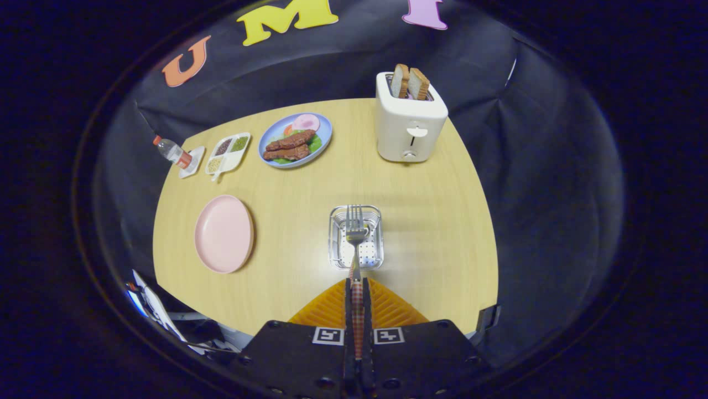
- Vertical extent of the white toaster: 6.9 inches
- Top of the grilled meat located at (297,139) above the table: 1.9 inches
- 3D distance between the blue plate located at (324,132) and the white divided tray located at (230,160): 11.9 inches
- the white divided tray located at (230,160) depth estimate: 16.3 inches
